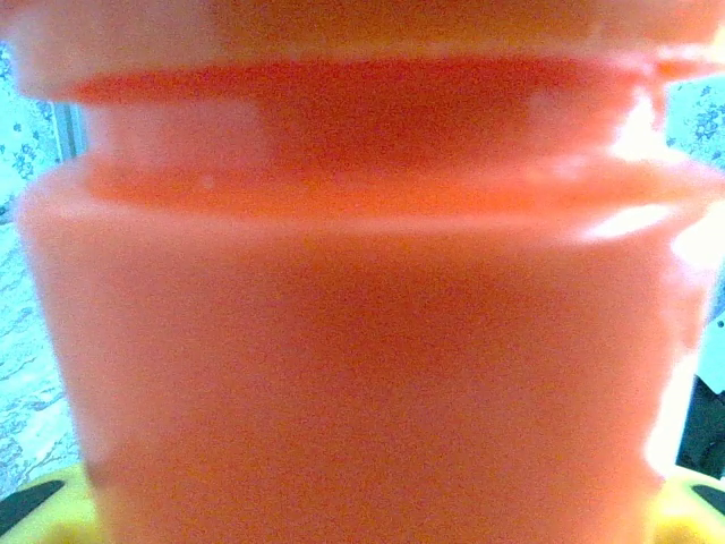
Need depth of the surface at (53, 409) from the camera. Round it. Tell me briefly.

Along the camera's viewing axis, the surface at (53, 409) is 14 inches out.

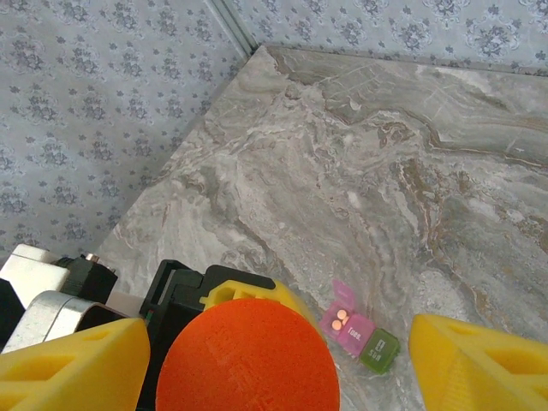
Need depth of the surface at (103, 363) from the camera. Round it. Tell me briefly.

Along the camera's viewing axis, the surface at (103, 363) is 3 inches out.

